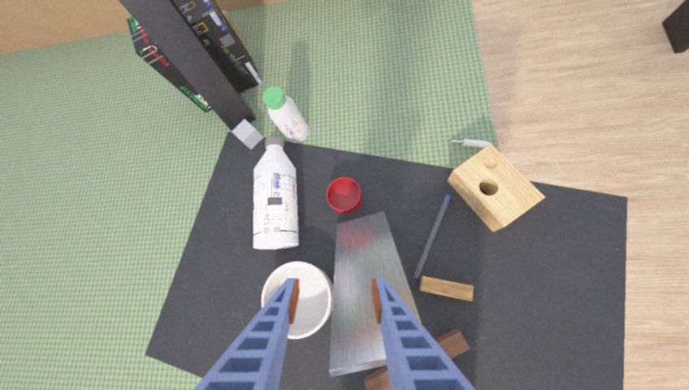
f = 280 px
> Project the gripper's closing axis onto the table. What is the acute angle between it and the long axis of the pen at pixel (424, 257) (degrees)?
65°
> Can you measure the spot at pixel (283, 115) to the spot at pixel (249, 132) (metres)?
0.096 metres
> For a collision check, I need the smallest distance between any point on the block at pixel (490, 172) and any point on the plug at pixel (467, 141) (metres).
0.013 metres
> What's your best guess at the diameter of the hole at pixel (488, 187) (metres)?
0.024 metres
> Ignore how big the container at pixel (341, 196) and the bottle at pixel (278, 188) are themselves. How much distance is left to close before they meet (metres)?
0.047 metres
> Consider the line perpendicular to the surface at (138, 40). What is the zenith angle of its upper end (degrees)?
0°
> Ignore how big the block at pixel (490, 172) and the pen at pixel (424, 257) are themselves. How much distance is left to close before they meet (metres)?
0.013 metres
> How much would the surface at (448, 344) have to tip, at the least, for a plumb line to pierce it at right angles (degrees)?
0°
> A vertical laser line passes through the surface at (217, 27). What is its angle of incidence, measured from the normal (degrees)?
90°
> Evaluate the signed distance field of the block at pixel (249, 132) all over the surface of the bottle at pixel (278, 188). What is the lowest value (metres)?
0.035 metres
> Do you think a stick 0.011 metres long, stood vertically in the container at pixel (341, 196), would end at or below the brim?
yes
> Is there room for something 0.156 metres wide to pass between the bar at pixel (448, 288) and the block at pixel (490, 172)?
no
